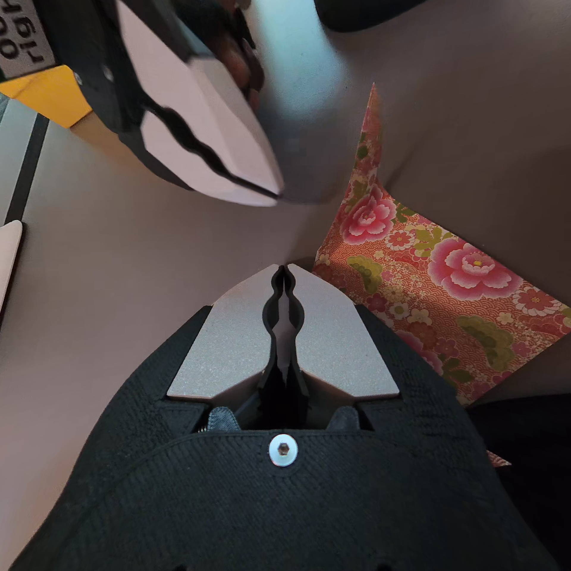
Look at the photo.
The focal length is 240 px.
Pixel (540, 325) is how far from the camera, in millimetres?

approx. 97 mm

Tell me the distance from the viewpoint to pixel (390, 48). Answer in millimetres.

approx. 158 mm

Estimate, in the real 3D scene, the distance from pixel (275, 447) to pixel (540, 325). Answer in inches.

approx. 4.6 in

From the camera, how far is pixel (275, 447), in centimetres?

approx. 5.1 cm

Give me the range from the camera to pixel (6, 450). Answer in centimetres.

approx. 20.8 cm

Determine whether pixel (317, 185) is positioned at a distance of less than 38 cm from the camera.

yes

